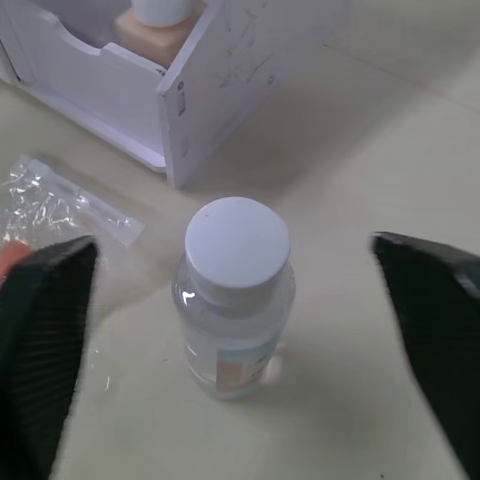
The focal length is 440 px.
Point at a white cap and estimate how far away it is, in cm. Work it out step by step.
Pixel: (237, 248)
Edge pixels: (237, 197), (237, 305)
Size in pixels = 305 − 197 = 108 px
Actual size ≈ 2.5 cm
Depth = focal length × actual size ÷ size in pixels = 440 × 2.5 ÷ 108 = 10.2 cm
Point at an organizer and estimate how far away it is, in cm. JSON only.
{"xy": [30, 11], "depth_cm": 20.2}
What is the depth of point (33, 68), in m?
0.24
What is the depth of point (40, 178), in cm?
22.8
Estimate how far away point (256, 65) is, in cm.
22.3
